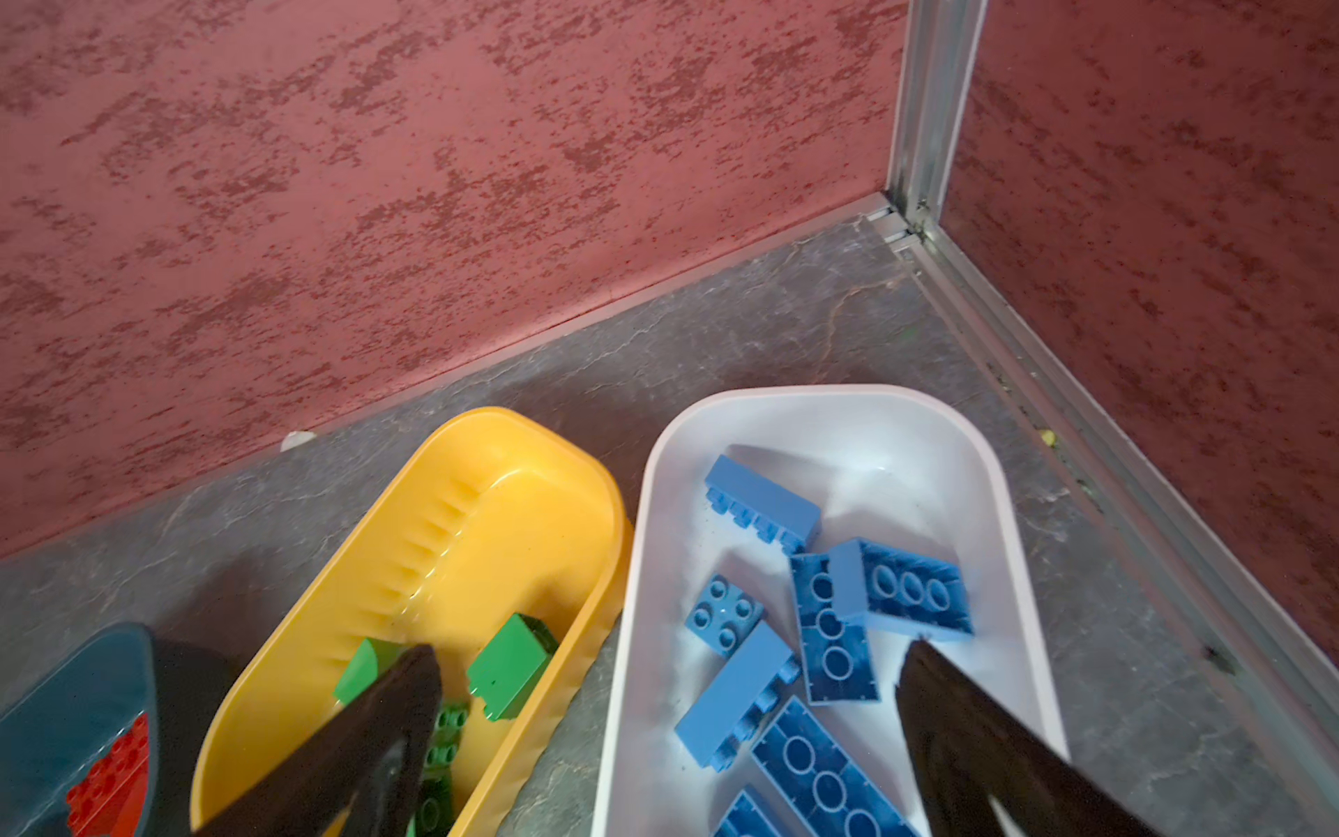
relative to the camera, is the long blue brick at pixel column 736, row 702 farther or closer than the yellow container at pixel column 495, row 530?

Closer

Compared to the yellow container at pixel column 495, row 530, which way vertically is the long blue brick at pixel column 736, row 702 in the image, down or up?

Down

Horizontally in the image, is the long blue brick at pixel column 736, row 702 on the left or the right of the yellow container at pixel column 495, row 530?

Right

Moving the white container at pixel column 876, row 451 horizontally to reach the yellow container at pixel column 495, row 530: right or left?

Left

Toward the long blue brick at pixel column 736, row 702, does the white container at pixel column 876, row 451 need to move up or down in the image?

Down

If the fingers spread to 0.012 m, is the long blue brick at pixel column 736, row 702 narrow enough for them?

No

